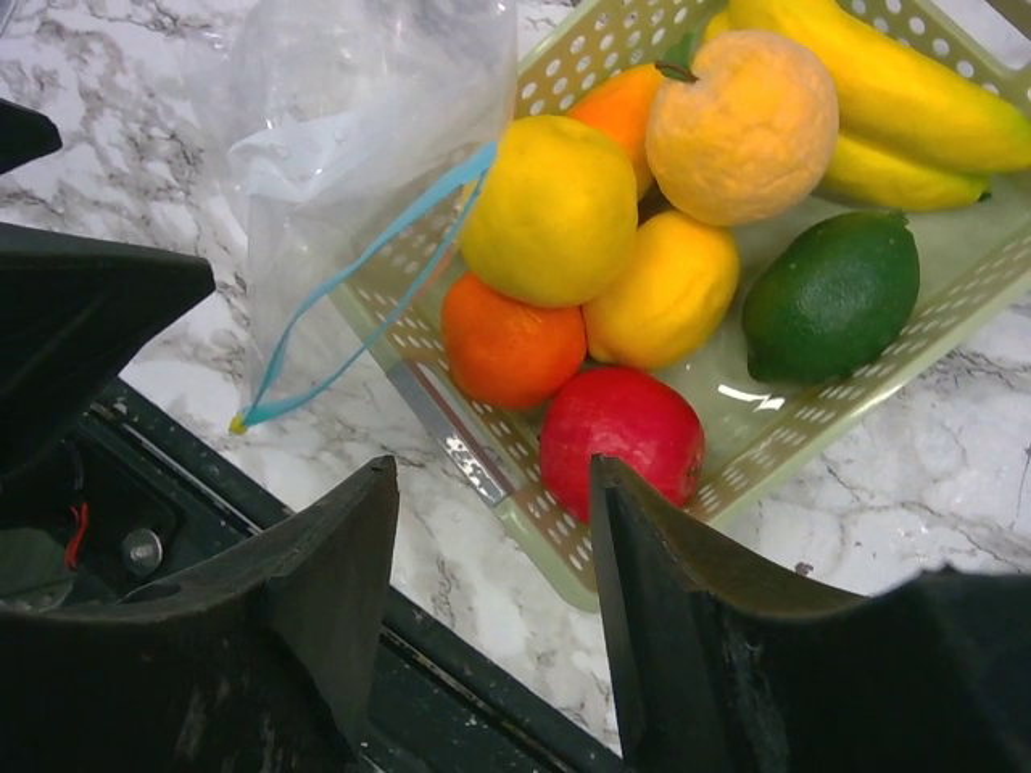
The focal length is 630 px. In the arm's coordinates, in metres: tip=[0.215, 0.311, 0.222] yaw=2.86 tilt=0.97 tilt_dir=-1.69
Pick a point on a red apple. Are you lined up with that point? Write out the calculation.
Red apple: pixel (614, 411)
Going straight down, the gripper lands at: (577, 460)
Error right in the image ~ 0.017 m
Error up in the image ~ 0.021 m
Image right, in the arm's axes = (cos(yaw), sin(yaw)) = (cos(2.86), sin(2.86)) = (-0.961, 0.278)
Image up, in the arm's axes = (-sin(yaw), cos(yaw)) = (-0.278, -0.961)
Move = error right * image right + error up * image up = 0.017 * (-0.961, 0.278) + 0.021 * (-0.278, -0.961) = (-0.022, -0.015) m
Goal = tip + move = (0.215, 0.311) + (-0.022, -0.015) = (0.193, 0.296) m
Distance to move = sqrt((-0.022)**2 + (-0.015)**2) = 0.027 m
Lined up (within 0.02 m)? 0.027 >= 0.02, so no
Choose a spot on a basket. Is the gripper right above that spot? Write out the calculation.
Basket: pixel (975, 248)
Going straight down, the gripper lands at: (577, 460)
Error right in the image ~ 0.189 m
Error up in the image ~ 0.099 m
Image right, in the arm's axes = (cos(yaw), sin(yaw)) = (cos(2.86), sin(2.86)) = (-0.961, 0.278)
Image up, in the arm's axes = (-sin(yaw), cos(yaw)) = (-0.278, -0.961)
Move = error right * image right + error up * image up = 0.189 * (-0.961, 0.278) + 0.099 * (-0.278, -0.961) = (-0.209, -0.043) m
Goal = tip + move = (0.215, 0.311) + (-0.209, -0.043) = (0.006, 0.268) m
Distance to move = sqrt((-0.209)**2 + (-0.043)**2) = 0.213 m
Lined up (within 0.02 m)? 0.213 >= 0.02, so no
